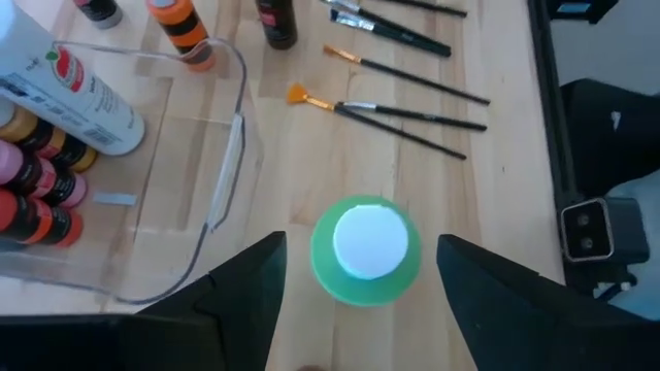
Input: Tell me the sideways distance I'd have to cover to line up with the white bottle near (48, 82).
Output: 19.3 centimeters left.
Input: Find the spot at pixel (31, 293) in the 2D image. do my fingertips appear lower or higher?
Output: Higher.
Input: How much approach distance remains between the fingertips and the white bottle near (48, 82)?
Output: ~12.5 centimeters.
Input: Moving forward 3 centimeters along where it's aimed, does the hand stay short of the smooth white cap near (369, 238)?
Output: Nope.
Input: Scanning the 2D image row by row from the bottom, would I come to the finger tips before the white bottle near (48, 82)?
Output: Yep.
